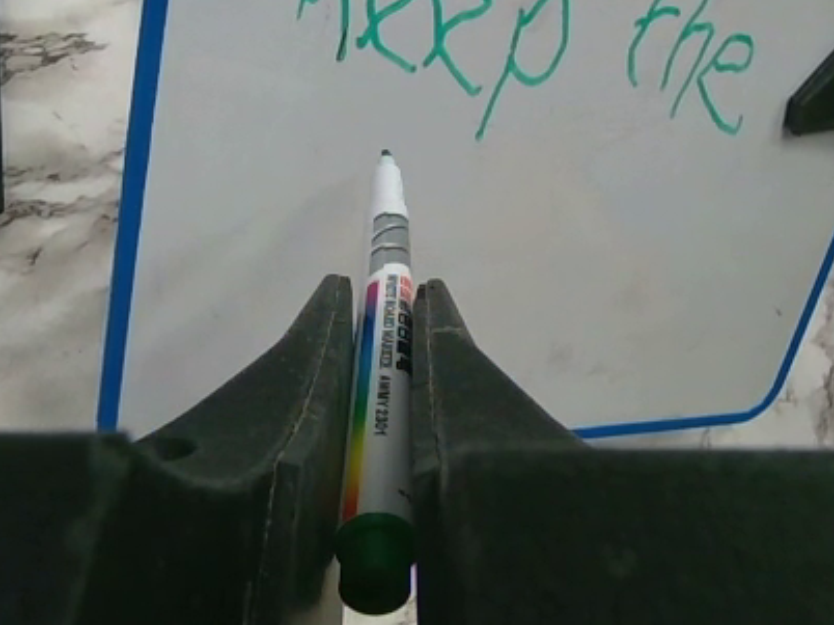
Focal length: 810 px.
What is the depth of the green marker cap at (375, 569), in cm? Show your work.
True size: about 1.0 cm
Edges: (375, 513), (375, 613)
Size in pixels = 613 - 513 = 100 px
Distance from the camera = focal length * true size / size in pixels = 810 * 1.0 / 100 = 8.1 cm
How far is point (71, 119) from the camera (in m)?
0.32
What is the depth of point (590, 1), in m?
0.26
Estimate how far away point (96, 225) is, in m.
0.30
